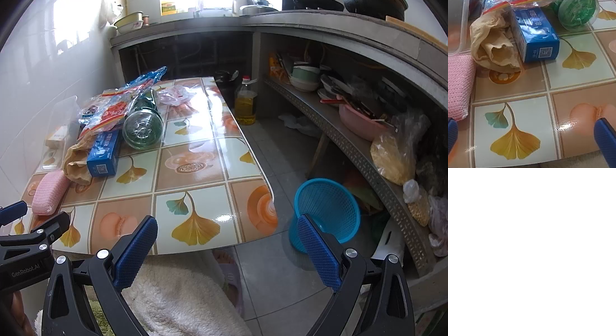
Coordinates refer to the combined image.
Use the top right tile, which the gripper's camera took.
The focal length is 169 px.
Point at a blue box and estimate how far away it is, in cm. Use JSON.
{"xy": [537, 35], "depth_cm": 23.1}
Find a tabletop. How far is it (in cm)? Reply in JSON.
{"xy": [579, 81], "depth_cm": 22.0}
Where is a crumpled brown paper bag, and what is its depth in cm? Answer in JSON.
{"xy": [494, 43], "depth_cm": 23.1}
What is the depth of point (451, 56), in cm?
24.9
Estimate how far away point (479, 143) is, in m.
0.190
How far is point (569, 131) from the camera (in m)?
0.186
